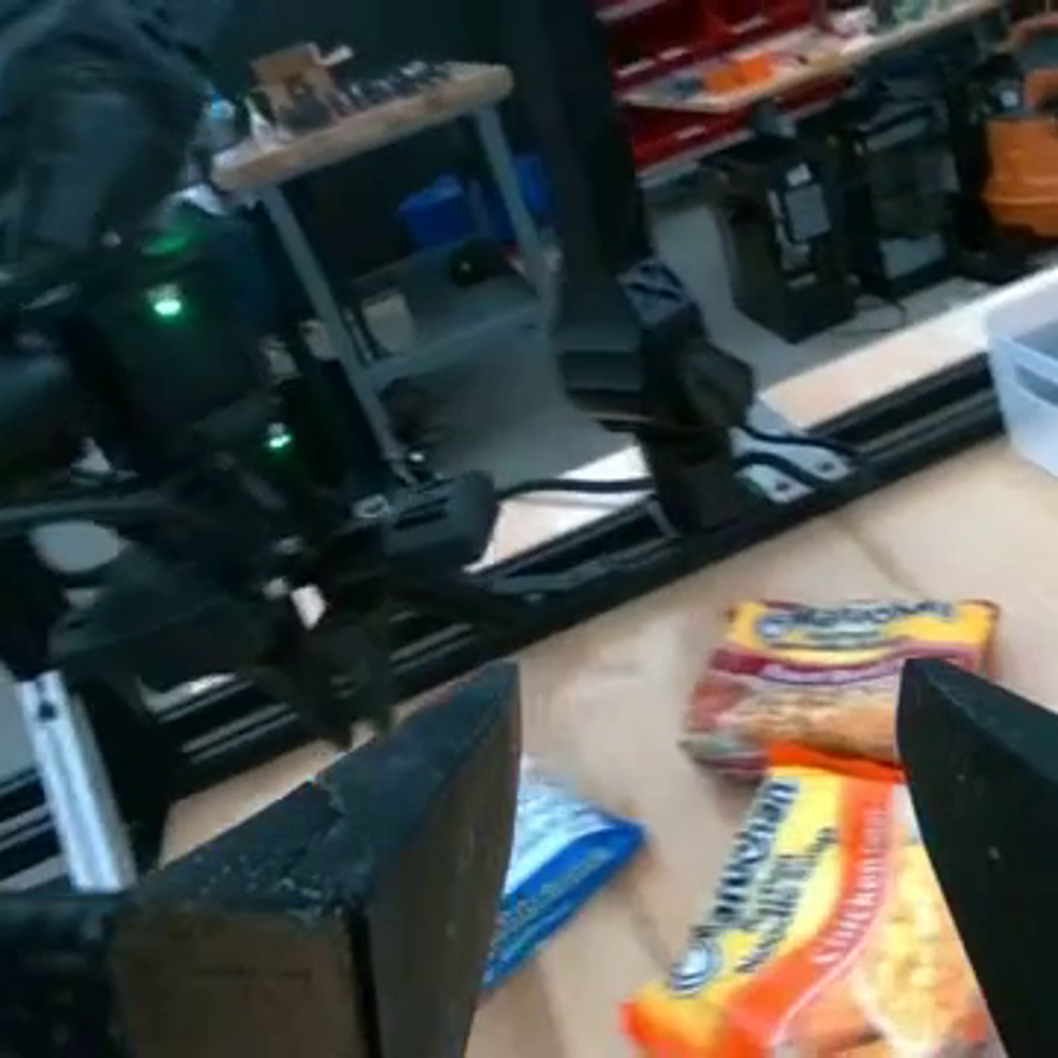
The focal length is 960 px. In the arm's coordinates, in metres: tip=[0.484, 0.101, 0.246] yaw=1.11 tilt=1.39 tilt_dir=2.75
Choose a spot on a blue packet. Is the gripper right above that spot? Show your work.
Blue packet: at (574, 841)
Spot straight below the gripper: below the image
Gap right in the image ≈ -0.109 m
Gap up in the image ≈ 0.182 m
Image right, in the arm's axes = (cos(yaw), sin(yaw)) = (cos(1.11), sin(1.11)) = (0.445, 0.896)
Image up, in the arm's axes = (-sin(yaw), cos(yaw)) = (-0.896, 0.445)
Move = gap right * image right + gap up * image up = -0.109 * (0.445, 0.896) + 0.182 * (-0.896, 0.445) = (-0.212, -0.017) m
Target = tip + move = (0.484, 0.101) + (-0.212, -0.017) = (0.272, 0.084) m
Distance to move = sqrt((-0.212)^2 + (-0.017)^2) = 0.213 m
Lined up (within 0.02 m)? 0.213 >= 0.02, so no
